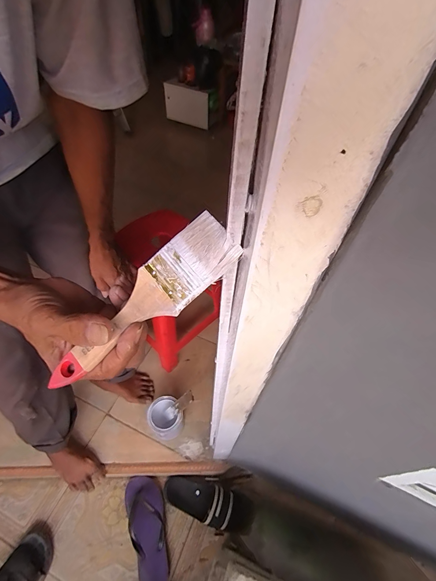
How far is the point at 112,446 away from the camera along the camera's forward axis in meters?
0.90

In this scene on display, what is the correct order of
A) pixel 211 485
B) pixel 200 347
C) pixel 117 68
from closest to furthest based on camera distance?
pixel 117 68 → pixel 211 485 → pixel 200 347

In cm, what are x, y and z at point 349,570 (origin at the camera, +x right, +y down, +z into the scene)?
(32.4, 68.9, 69.4)

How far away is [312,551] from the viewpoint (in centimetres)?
71.1

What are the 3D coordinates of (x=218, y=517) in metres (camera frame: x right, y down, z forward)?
(0.001, 0.666, 0.827)

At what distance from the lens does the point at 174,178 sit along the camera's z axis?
2.31 m

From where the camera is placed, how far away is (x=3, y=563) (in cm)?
78.0

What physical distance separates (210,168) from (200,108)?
423 mm

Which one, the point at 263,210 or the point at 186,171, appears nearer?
the point at 263,210

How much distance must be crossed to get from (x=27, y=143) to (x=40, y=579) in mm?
1056

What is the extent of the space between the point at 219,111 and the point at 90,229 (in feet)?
6.67

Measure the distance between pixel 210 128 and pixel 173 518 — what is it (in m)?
2.44

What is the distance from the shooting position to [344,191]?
0.387ft

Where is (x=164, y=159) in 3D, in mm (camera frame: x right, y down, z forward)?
(-436, -1071, 2300)

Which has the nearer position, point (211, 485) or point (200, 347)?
point (211, 485)

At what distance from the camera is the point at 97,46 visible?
9.75 inches

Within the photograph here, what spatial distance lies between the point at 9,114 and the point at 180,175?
2.22 meters

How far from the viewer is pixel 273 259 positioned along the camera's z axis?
15.1 cm

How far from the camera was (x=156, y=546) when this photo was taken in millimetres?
804

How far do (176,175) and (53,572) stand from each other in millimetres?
2306

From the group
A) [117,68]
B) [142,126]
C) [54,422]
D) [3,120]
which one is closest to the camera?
[3,120]

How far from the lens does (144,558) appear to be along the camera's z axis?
2.587 feet

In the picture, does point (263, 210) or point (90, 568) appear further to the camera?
point (90, 568)
